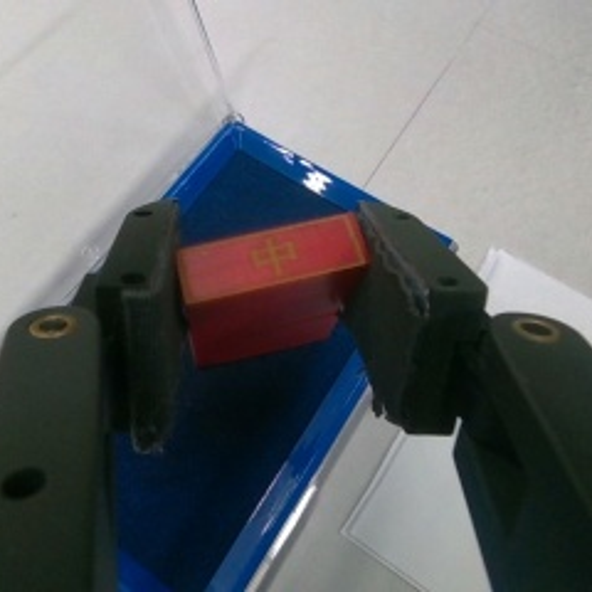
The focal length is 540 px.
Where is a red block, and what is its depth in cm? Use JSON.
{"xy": [270, 279], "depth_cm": 8.1}
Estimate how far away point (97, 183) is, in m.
0.189
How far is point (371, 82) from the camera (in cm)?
21.0
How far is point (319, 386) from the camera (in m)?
0.146
